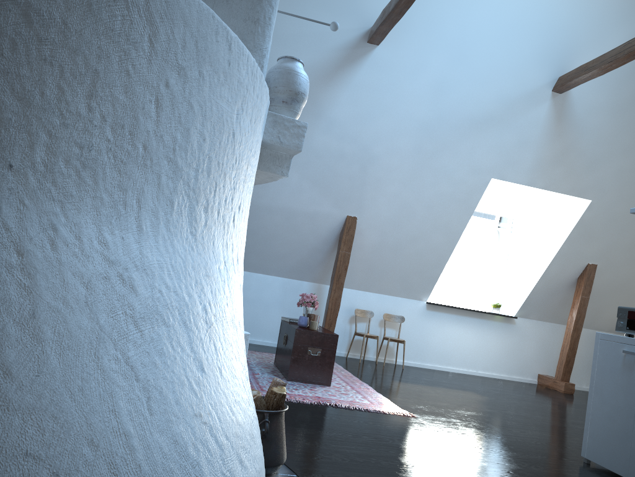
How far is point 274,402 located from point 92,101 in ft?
6.06

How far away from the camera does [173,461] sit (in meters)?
1.02

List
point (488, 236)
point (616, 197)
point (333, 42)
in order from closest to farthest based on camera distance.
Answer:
1. point (333, 42)
2. point (616, 197)
3. point (488, 236)

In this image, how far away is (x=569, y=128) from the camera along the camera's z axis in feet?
21.2

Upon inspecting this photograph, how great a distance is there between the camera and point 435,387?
6.29 meters

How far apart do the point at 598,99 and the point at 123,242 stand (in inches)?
253

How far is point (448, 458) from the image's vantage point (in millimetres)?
3407

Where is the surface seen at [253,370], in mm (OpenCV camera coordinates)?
(-624, 1282, 5348)

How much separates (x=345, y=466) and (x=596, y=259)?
20.3 feet

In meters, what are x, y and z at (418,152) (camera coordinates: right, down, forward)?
(1.20, -1.02, 6.55)

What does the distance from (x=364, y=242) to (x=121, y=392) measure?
21.0ft

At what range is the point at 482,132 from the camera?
6439 mm

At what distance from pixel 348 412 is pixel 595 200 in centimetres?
479

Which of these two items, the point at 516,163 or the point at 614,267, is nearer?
the point at 516,163

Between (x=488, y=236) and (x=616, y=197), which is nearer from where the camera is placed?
(x=616, y=197)

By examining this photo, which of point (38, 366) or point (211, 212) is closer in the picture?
point (38, 366)

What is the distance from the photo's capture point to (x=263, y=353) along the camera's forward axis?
22.0 ft

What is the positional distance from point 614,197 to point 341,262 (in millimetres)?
3616

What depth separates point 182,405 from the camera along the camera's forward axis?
113 centimetres

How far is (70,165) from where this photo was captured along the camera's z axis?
1.12m

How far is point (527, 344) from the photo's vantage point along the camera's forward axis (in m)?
8.38

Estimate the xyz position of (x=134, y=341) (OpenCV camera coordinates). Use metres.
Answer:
(-0.37, 0.21, 1.11)

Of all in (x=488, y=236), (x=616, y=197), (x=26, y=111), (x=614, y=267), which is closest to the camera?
(x=26, y=111)
